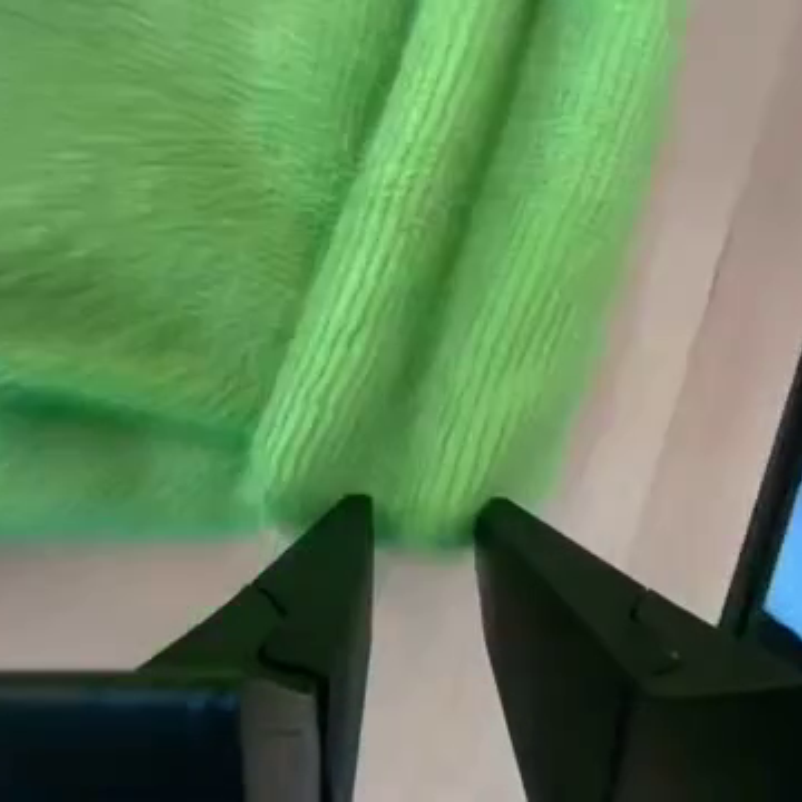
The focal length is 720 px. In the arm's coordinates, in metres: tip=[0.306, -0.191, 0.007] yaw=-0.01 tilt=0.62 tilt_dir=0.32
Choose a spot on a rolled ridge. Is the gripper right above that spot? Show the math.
Rolled ridge: at (373, 268)
Where the gripper would land: (400, 517)
Gap right in the image ≈ -0.002 m
Gap up in the image ≈ 0.039 m
Image right, in the arm's axes = (cos(yaw), sin(yaw)) = (cos(-0.01), sin(-0.01)) = (1.000, -0.010)
Image up, in the arm's axes = (-sin(yaw), cos(yaw)) = (0.010, 1.000)
Move = gap right × image right + gap up × image up = -0.002 × (1.000, -0.010) + 0.039 × (0.010, 1.000) = (-0.002, 0.039) m
Goal = tip + move = (0.306, -0.191) + (-0.002, 0.039) = (0.304, -0.152) m
Length of the move = √((-0.002)² + 0.039²) = 0.039 m
Lined up (within 0.02 m)? 0.039 ≥ 0.02, so no
